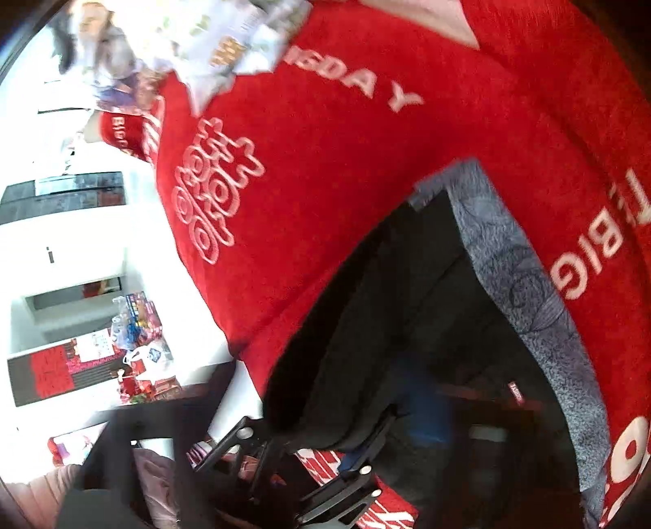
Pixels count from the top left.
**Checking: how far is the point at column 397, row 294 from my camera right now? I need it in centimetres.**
about 15.9 cm

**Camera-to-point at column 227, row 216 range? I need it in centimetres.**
about 29.7 cm

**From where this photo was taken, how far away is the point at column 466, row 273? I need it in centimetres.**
about 15.1 cm

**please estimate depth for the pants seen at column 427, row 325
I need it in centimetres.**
about 16.1 cm

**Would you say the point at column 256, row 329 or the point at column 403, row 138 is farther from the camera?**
the point at column 256, row 329

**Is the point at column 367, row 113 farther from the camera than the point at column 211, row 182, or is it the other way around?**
the point at column 211, row 182

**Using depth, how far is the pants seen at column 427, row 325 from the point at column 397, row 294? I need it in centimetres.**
about 3.4 cm

